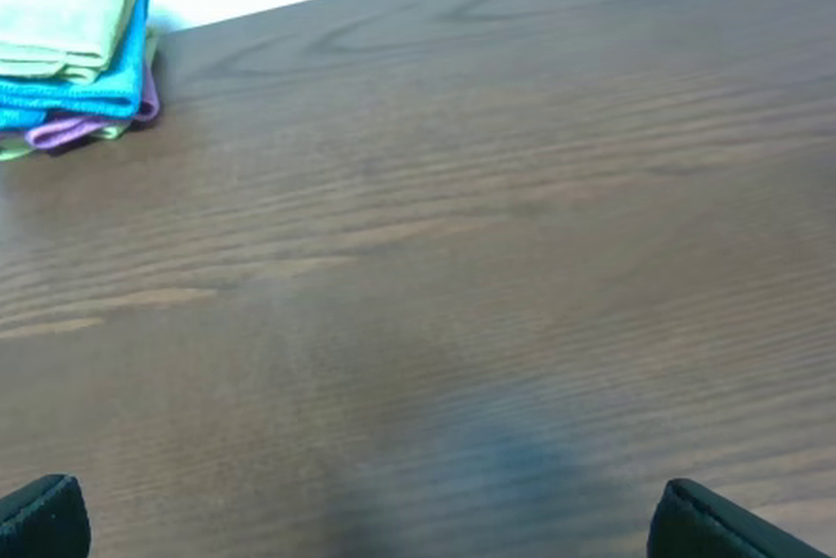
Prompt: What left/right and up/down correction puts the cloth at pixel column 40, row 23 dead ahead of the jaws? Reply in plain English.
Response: Needs 20.2cm to the left and 5.4cm up to point at the cloth at pixel column 40, row 23.

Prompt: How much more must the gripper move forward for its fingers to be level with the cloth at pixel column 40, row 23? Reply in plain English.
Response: About 34.5cm.

